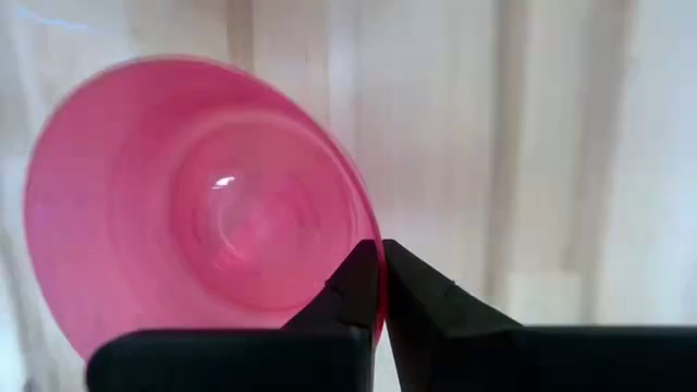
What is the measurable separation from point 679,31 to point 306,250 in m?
0.19

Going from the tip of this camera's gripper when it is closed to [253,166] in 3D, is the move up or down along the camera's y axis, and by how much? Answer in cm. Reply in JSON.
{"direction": "up", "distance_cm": 3.1}

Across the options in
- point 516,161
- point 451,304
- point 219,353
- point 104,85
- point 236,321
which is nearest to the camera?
point 219,353

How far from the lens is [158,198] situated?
0.14m

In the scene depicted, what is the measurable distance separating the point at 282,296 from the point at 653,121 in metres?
0.19

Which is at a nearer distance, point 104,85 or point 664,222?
point 104,85

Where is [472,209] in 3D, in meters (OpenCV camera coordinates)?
(0.061, 0.006, 0.172)

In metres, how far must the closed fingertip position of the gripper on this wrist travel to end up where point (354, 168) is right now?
0.07

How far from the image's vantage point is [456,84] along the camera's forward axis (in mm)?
162

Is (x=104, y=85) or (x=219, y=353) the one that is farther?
(x=104, y=85)

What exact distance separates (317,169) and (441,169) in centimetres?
6.0

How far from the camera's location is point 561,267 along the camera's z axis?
0.18 m

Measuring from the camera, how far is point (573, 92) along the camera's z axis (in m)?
0.16

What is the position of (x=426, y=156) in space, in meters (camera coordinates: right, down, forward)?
(0.037, -0.019, 0.168)

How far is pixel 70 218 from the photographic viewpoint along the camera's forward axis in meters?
0.12

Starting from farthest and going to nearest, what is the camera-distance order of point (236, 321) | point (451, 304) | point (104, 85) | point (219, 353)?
point (236, 321) → point (104, 85) → point (451, 304) → point (219, 353)

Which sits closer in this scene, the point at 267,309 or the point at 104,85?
the point at 104,85

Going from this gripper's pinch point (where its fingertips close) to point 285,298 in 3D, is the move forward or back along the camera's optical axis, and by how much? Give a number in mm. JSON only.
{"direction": "forward", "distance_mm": 43}

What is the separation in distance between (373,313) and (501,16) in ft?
0.50

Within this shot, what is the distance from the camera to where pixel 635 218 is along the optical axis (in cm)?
17.2

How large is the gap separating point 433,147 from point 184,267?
12.2 centimetres

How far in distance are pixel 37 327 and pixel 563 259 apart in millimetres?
274

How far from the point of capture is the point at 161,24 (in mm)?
158

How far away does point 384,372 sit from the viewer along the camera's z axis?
18.7 centimetres

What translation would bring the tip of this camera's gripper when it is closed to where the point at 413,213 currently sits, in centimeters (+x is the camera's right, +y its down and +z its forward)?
(2.1, -1.0, 6.3)

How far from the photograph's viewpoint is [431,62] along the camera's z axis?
0.526 ft

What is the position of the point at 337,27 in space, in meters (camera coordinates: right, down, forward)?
(-0.005, -0.076, 0.158)
